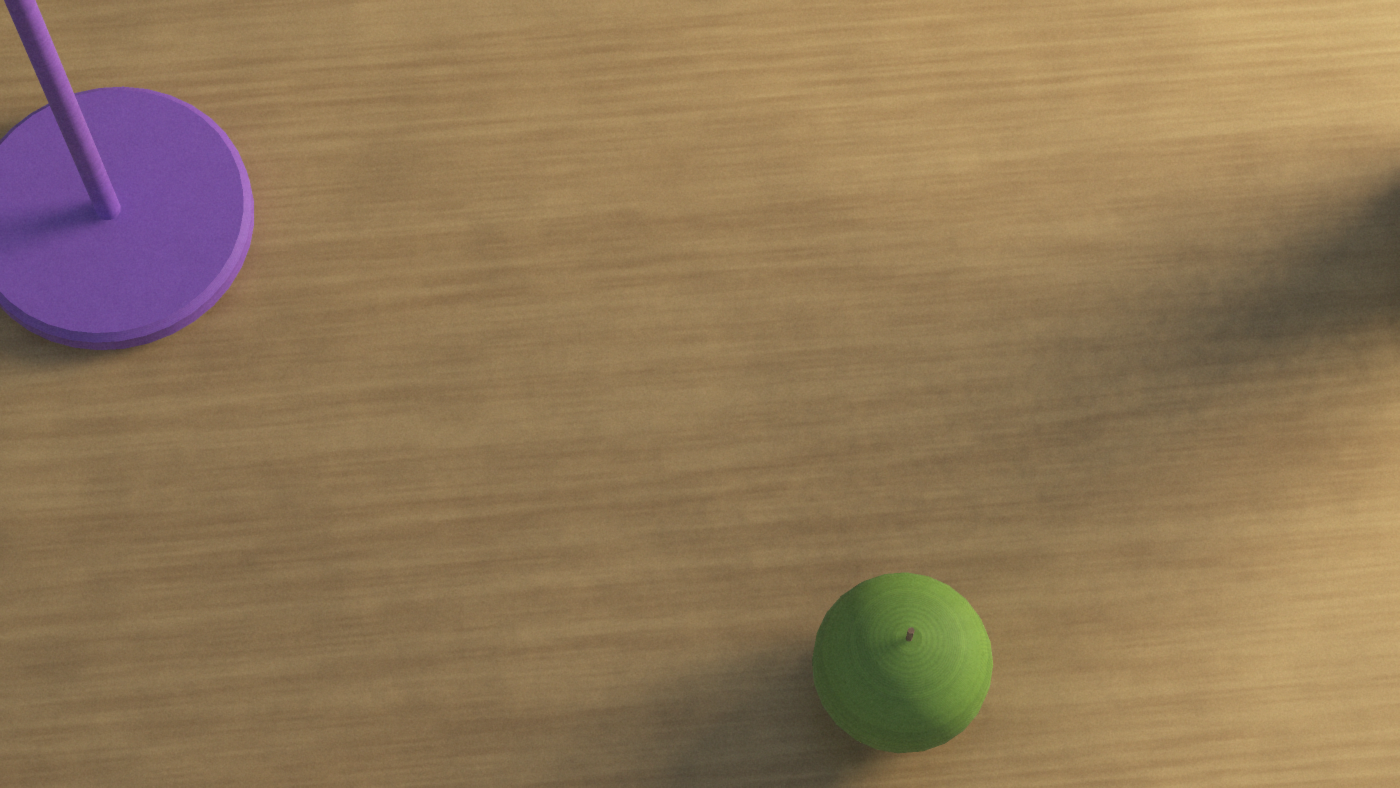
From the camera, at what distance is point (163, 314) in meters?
1.145

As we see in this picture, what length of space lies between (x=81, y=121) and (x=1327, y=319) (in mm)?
517

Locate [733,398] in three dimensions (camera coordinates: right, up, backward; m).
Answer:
(0.014, -0.002, -1.149)

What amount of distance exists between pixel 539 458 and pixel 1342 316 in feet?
1.122

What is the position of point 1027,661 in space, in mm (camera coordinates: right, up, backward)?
(131, -107, -1108)

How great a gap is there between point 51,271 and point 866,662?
380mm

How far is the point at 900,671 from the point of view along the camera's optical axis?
1.041m

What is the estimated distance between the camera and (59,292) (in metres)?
1.148

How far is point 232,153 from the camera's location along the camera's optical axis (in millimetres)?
1173

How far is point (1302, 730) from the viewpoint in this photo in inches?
43.25

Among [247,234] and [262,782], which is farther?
[247,234]

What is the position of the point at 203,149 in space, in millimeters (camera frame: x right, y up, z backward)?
(-210, 103, -1173)

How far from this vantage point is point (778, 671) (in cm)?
110.5

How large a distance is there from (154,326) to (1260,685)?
0.472 m

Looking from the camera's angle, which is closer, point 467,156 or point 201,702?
point 201,702

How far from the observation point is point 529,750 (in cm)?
109.2

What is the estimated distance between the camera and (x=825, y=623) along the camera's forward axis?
3.497 feet

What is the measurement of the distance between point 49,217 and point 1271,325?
514 millimetres

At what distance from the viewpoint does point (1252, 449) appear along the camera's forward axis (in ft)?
3.750

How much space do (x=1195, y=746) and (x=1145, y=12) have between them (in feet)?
1.086

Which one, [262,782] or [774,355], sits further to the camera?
[774,355]
